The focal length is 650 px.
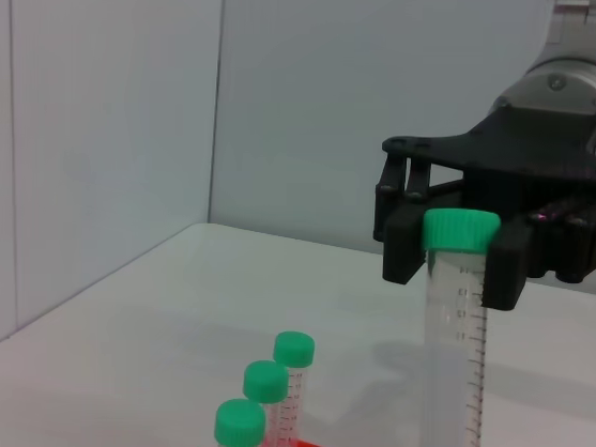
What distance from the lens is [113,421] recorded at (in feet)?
1.436

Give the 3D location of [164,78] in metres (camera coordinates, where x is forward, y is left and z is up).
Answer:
(0.700, 0.144, 0.156)

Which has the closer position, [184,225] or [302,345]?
[302,345]

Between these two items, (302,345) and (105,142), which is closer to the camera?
(302,345)

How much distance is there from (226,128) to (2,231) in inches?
16.32

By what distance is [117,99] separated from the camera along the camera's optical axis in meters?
0.617

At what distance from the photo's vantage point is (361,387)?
0.520m

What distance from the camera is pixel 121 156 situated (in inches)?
25.48

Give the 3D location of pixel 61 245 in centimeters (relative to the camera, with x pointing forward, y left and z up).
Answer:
(57.8, 21.1, -2.0)

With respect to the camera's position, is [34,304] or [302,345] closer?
[302,345]

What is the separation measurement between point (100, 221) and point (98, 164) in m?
0.059

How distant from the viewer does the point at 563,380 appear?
0.574m

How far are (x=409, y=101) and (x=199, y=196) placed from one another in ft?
0.972

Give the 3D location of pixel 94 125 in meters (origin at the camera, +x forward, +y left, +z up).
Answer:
(0.589, 0.184, 0.089)

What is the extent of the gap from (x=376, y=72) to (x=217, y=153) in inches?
9.30

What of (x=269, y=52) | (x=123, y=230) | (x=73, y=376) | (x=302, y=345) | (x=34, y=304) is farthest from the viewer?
(x=269, y=52)

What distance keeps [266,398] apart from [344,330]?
0.331 metres

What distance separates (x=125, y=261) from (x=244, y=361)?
229 mm

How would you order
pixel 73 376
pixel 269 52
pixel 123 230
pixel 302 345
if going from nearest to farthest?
pixel 302 345 → pixel 73 376 → pixel 123 230 → pixel 269 52

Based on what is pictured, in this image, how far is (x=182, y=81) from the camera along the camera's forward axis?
0.746m

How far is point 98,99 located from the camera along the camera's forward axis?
0.588m

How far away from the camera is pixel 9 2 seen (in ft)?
1.492

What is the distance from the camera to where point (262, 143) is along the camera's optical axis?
2.827ft
